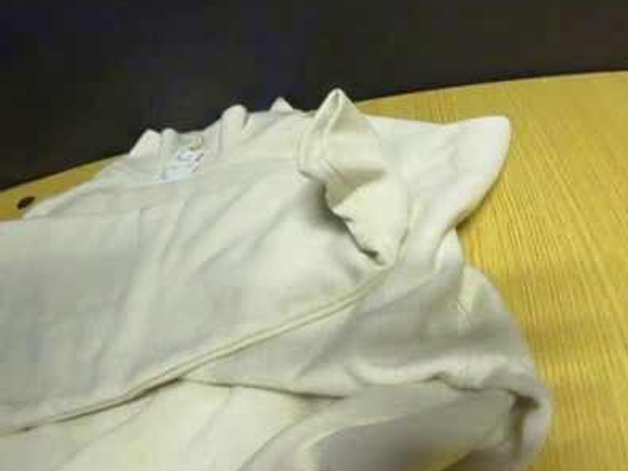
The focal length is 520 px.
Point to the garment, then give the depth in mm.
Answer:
[188, 312], 297 mm

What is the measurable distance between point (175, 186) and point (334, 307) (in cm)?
22.2

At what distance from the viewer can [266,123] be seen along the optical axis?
47.0 cm

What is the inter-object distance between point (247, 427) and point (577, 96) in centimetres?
39.7

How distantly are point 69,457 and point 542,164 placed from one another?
1.218 ft

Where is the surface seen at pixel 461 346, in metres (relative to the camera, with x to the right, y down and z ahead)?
(0.068, 0.057, 0.221)

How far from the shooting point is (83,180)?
0.551 meters

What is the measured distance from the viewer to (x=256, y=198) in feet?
1.177

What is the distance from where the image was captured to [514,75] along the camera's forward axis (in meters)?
0.438

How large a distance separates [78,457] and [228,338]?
115mm

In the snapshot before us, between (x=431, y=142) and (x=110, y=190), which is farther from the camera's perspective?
(x=110, y=190)

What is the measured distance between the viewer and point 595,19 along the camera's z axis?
0.366m

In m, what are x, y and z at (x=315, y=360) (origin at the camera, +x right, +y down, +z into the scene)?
(0.001, 0.069, 0.243)

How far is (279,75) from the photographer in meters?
0.457

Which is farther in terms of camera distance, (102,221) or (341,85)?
(341,85)

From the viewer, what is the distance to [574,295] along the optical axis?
241 millimetres

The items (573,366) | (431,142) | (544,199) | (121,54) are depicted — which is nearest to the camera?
(573,366)

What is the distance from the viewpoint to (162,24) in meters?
0.403
